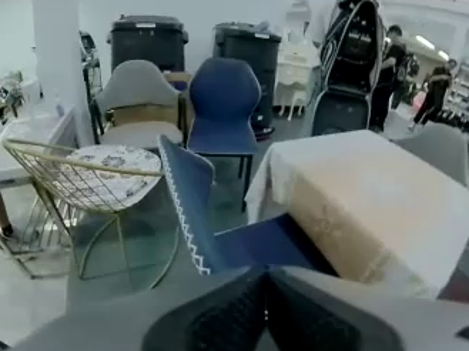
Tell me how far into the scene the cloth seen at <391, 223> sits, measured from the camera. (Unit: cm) Looks like 46.5 cm.
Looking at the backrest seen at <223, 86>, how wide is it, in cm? Approximately 43.0 cm.
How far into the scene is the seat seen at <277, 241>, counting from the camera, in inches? Roughly 25.9 in from the viewpoint.
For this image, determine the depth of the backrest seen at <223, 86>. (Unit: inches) The camera is 50.1 in from the backrest seen at <223, 86>.
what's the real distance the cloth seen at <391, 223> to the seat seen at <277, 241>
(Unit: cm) I'd say 34.4 cm.
